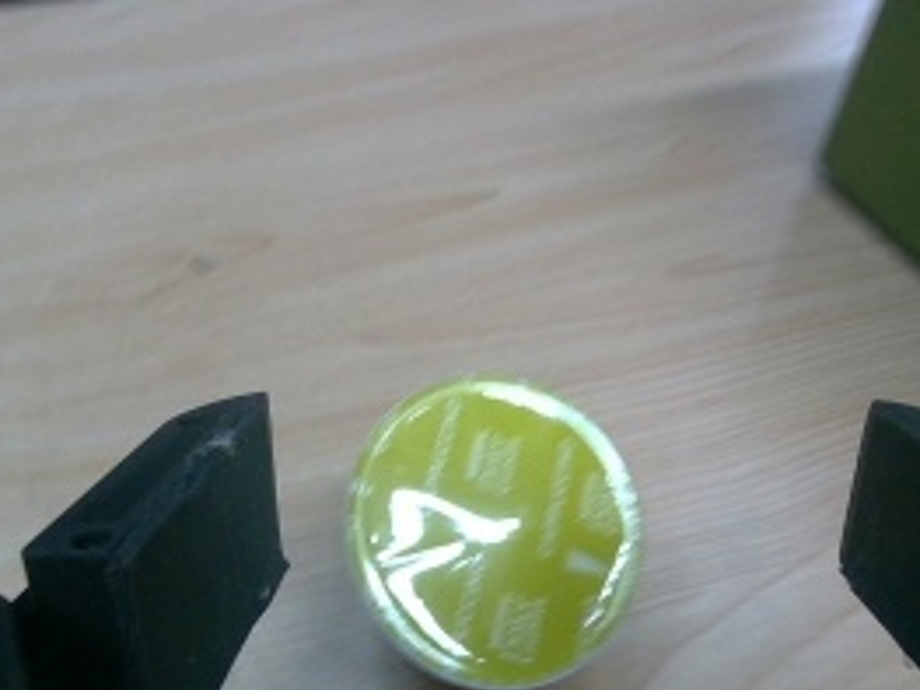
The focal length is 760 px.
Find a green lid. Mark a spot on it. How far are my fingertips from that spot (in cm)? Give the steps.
Where the fingertips would meet: pixel (558, 471), depth: about 11.4 cm
Green lid: pixel (494, 530), depth: about 12.9 cm
Forward = object depth - fingertip depth = 12.9 - 11.4 = 1.5 cm
Right of the fingertips: about -0.9 cm
Down from the fingertips: about 1.1 cm
Total distance = sqrt(forward^2 + right^2 + down^2) = sqrt(1.5^2 + (-0.9)^2 + 1.1^2) = 2.1 cm
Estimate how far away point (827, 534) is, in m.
0.17
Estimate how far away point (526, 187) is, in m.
0.24
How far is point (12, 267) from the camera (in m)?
0.22
